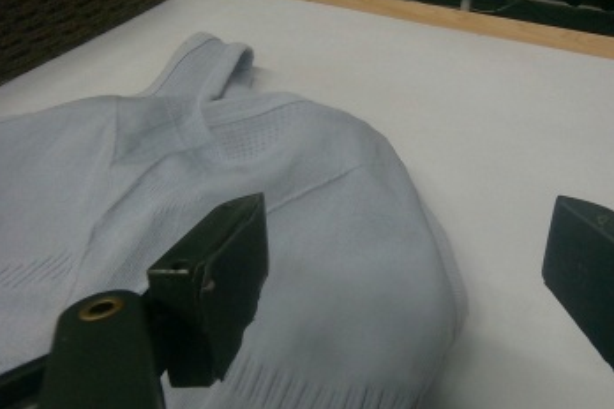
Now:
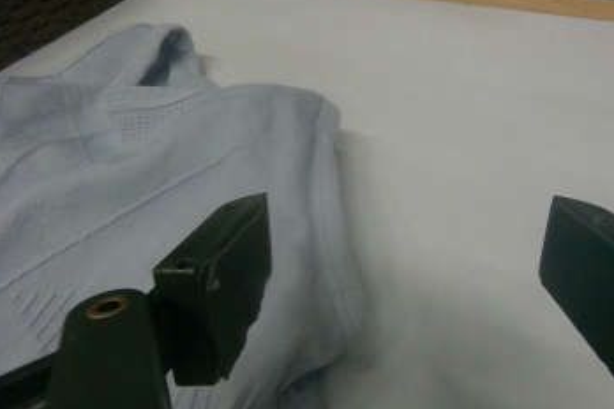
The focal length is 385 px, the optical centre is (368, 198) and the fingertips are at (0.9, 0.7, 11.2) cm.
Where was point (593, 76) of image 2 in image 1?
[599, 110]
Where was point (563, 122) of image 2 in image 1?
[572, 151]
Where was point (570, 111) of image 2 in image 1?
[578, 141]
